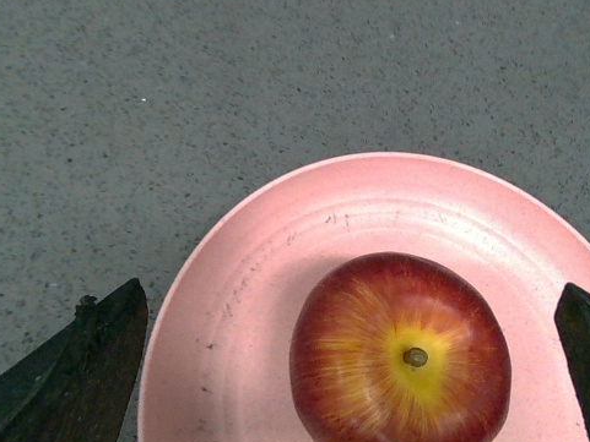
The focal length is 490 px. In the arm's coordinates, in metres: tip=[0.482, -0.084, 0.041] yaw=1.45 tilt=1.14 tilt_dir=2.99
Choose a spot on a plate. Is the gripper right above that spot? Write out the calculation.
Plate: pixel (252, 315)
Going straight down, the gripper lands at: (316, 388)
Offset right in the picture ≈ -0.023 m
Offset up in the picture ≈ 0.046 m
Picture right, in the arm's axes = (cos(yaw), sin(yaw)) = (cos(1.45), sin(1.45)) = (0.121, 0.993)
Picture up, in the arm's axes = (-sin(yaw), cos(yaw)) = (-0.993, 0.121)
Move = offset right · picture right + offset up · picture up = -0.023 · (0.121, 0.993) + 0.046 · (-0.993, 0.121) = (-0.048, -0.017) m
Goal = tip + move = (0.482, -0.084) + (-0.048, -0.017) = (0.434, -0.101) m
Length of the move = √((-0.048)² + (-0.017)²) = 0.051 m
Lined up (within 0.02 m)? 0.051 ≥ 0.02, so no
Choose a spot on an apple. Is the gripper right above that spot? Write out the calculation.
Apple: pixel (400, 365)
Going straight down, the gripper lands at: (316, 388)
Offset right in the picture ≈ 0.026 m
Offset up in the picture ≈ 0.006 m
Picture right, in the arm's axes = (cos(yaw), sin(yaw)) = (cos(1.45), sin(1.45)) = (0.121, 0.993)
Picture up, in the arm's axes = (-sin(yaw), cos(yaw)) = (-0.993, 0.121)
Move = offset right · picture right + offset up · picture up = 0.026 · (0.121, 0.993) + 0.006 · (-0.993, 0.121) = (-0.003, 0.027) m
Goal = tip + move = (0.482, -0.084) + (-0.003, 0.027) = (0.479, -0.057) m
Length of the move = √((-0.003)² + 0.027²) = 0.027 m
Lined up (within 0.02 m)? 0.027 ≥ 0.02, so no
